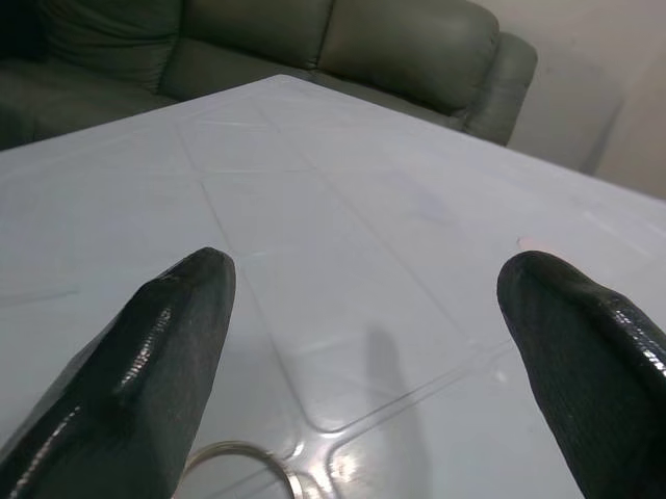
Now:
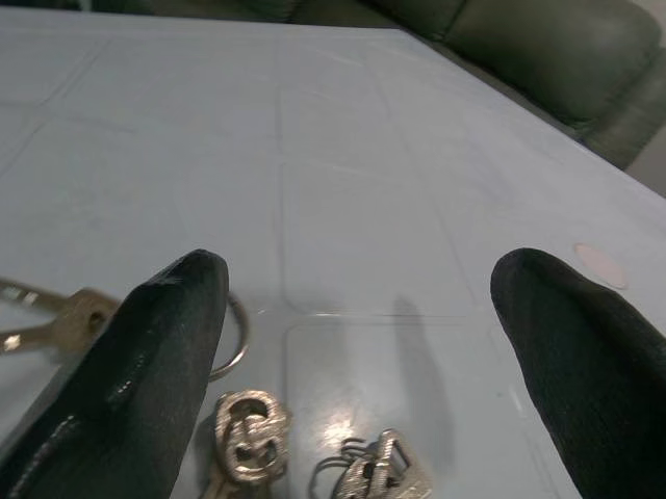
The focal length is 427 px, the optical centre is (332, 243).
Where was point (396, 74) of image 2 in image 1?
[298, 121]
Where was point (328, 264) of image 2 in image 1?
[328, 362]
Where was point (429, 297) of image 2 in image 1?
[430, 355]
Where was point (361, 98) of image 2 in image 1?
[278, 159]
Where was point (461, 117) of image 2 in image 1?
[372, 147]
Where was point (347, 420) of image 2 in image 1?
out of view
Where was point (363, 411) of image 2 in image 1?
out of view
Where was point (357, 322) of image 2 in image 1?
[383, 417]
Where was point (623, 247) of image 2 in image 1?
[551, 227]
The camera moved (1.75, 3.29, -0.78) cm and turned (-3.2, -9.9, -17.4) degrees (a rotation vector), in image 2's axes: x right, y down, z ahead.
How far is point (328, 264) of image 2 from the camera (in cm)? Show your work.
Match in image 1: (328, 362)
Lens distortion: small
With the camera's turn undone = (328, 362) rotated by (3.2, 9.9, 17.4) degrees = (369, 342)
Disparity in y = 342 - 264 = 78 px
Pixels from centre = 342 - 243 = 99 px
Depth = (focal length × move down - pixels from centre × move ahead) / disparity = (427 × 3.29 - 99 × (-0.78)) / 78 = (1404.83 - (-77.22)) / 78 = 1482.05 / 78 = 19.0 cm
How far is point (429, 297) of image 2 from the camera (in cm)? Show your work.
Match in image 1: (430, 355)
Lens distortion: small
With the camera's turn undone = (430, 355) rotated by (3.2, 9.9, 17.4) degrees = (472, 371)
Disparity in y = 371 - 297 = 74 px
Pixels from centre = 371 - 243 = 128 px
Depth = (focal length × move down - pixels from centre × move ahead) / disparity = (427 × 3.29 - 128 × (-0.78)) / 74 = (1404.83 - (-99.84)) / 74 = 1504.67 / 74 = 20.3 cm
